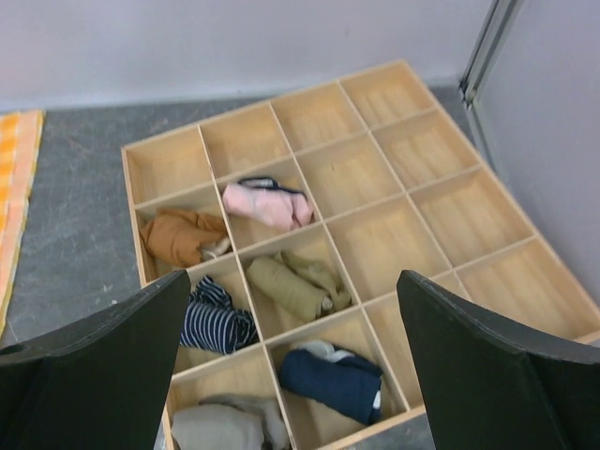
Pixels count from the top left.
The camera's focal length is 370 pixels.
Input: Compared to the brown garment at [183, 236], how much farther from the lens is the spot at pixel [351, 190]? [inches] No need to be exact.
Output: 3 in
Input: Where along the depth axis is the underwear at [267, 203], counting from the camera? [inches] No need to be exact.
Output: 18 in
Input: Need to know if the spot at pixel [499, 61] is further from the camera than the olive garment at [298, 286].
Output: yes
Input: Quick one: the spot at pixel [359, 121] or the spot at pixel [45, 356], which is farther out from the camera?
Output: the spot at pixel [359, 121]
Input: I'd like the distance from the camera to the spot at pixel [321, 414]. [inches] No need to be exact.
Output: 15 in
